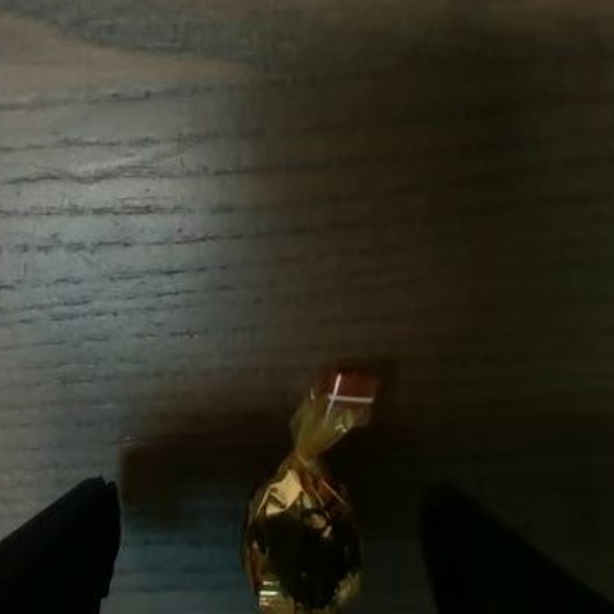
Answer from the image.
The gold-wrapped candy near [301, 514] has a depth from the camera of 9 centimeters.
